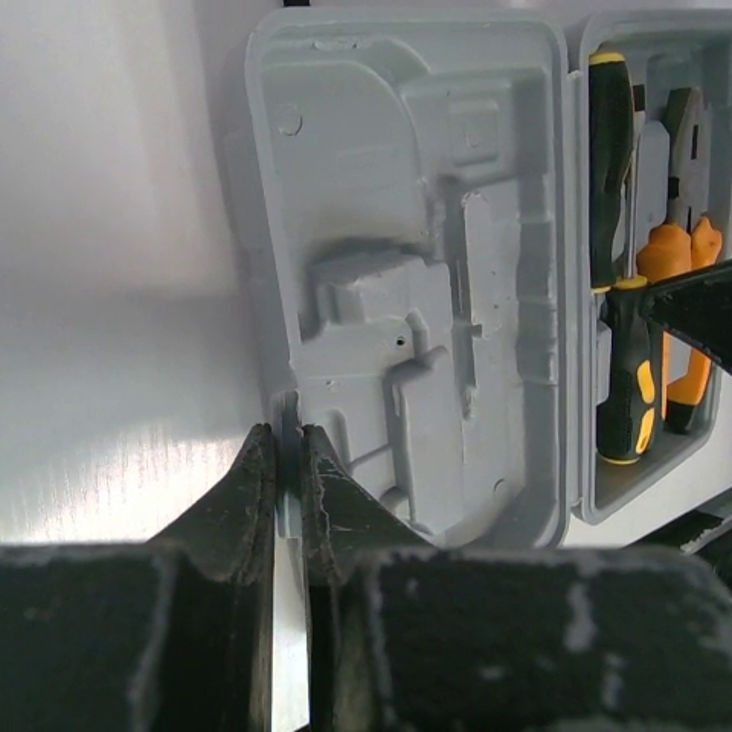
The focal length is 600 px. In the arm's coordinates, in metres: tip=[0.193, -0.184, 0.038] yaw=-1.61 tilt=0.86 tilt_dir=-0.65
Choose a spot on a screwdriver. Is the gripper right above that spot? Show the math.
Screwdriver: pixel (610, 98)
Spot straight below the gripper: (234, 413)
Gap right in the picture ≈ 0.131 m
Gap up in the picture ≈ 0.096 m
Picture right, in the arm's axes = (cos(yaw), sin(yaw)) = (cos(-1.61), sin(-1.61)) = (-0.039, -0.999)
Picture up, in the arm's axes = (-sin(yaw), cos(yaw)) = (0.999, -0.039)
Move = gap right × picture right + gap up × picture up = 0.131 × (-0.039, -0.999) + 0.096 × (0.999, -0.039) = (0.091, -0.135) m
New position = tip + move = (0.193, -0.184) + (0.091, -0.135) = (0.284, -0.319) m
Length of the move = √(0.091² + (-0.135)²) = 0.163 m
Lined up (within 0.02 m)? 0.163 ≥ 0.02, so no
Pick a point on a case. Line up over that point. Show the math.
Case: pixel (407, 148)
Spot straight below the gripper: (234, 413)
Gap right in the picture ≈ 0.055 m
Gap up in the picture ≈ 0.076 m
Picture right, in the arm's axes = (cos(yaw), sin(yaw)) = (cos(-1.61), sin(-1.61)) = (-0.039, -0.999)
Picture up, in the arm's axes = (-sin(yaw), cos(yaw)) = (0.999, -0.039)
Move = gap right × picture right + gap up × picture up = 0.055 × (-0.039, -0.999) + 0.076 × (0.999, -0.039) = (0.074, -0.058) m
New position = tip + move = (0.193, -0.184) + (0.074, -0.058) = (0.267, -0.242) m
Length of the move = √(0.074² + (-0.058)²) = 0.094 m
Lined up before moving (within 0.02 m)? 0.094 ≥ 0.02, so no
